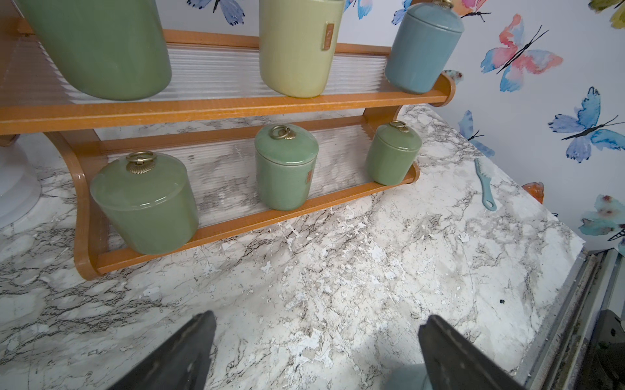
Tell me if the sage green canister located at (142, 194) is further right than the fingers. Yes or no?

no

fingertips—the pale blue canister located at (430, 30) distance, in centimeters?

Approximately 30.4 centimeters.

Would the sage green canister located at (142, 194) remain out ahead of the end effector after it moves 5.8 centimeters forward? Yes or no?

yes

